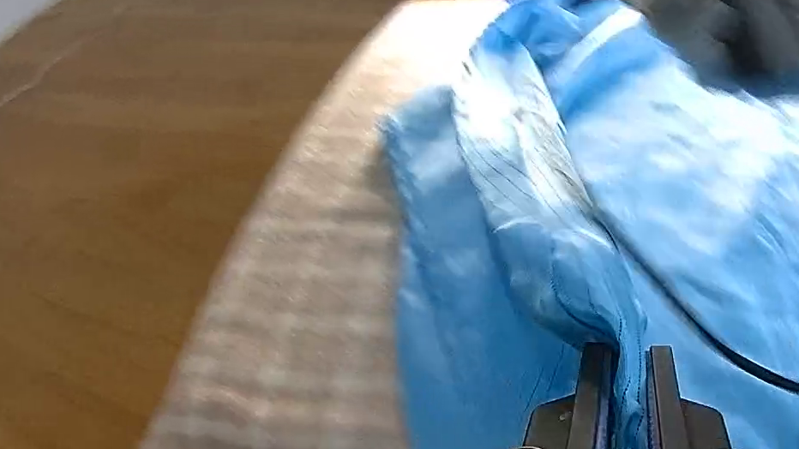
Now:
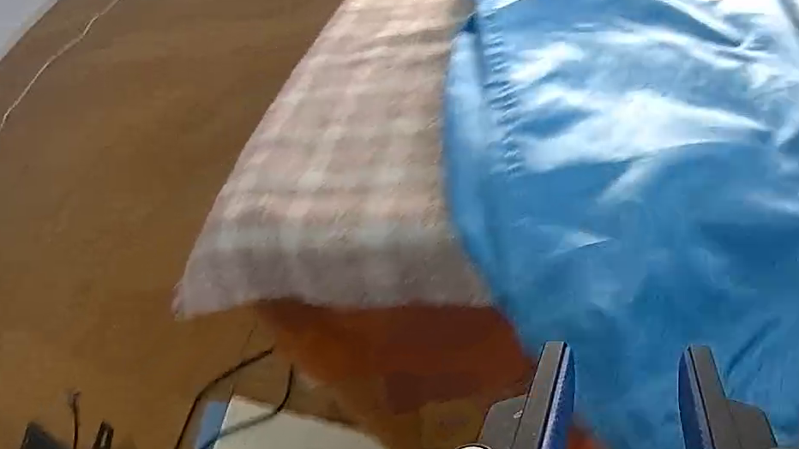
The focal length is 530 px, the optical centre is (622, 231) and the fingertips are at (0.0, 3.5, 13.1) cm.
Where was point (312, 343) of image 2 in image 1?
out of view
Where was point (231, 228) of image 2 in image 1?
[197, 415]
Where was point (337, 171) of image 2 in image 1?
[296, 369]
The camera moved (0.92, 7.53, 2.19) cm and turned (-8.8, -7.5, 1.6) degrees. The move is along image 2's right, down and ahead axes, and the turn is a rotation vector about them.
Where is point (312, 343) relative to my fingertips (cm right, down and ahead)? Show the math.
Same point in image 1: out of view, so can't triangulate
Depth by eye ≈ 28.3 cm
Right of the camera ≈ -19.2 cm
Down from the camera ≈ 6.9 cm
From the fingertips = (right, down, depth) − fingertips = (-19.2, 6.9, 28.3) − (0.0, 3.5, 13.1) = (-19.2, 3.4, 15.2) cm
If I closed now, would that point be between the fingertips? no
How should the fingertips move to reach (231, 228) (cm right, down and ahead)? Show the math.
Same point in image 1: (197, 415)
Lens distortion: too large to triangulate
Depth by eye ≈ 23.4 cm
Right of the camera ≈ -21.5 cm
Down from the camera ≈ -0.2 cm
From the fingertips = (right, down, depth) − fingertips = (-21.5, -0.2, 23.4) − (0.0, 3.5, 13.1) = (-21.5, -3.7, 10.3) cm
If I closed now, would that point be between the fingertips? no
